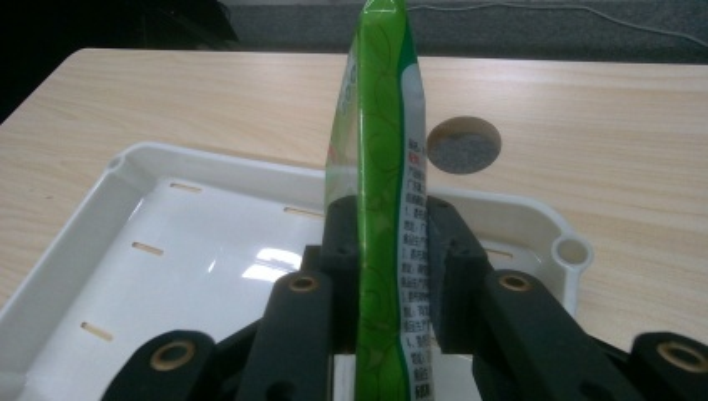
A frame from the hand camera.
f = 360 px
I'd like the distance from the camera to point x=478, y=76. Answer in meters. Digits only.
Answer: 0.278
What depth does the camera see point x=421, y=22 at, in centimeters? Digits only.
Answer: 133.8
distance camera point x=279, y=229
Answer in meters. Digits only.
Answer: 0.251
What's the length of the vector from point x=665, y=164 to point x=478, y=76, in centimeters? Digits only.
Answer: 13.2
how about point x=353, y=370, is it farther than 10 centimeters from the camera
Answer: no
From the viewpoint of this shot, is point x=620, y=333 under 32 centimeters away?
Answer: yes
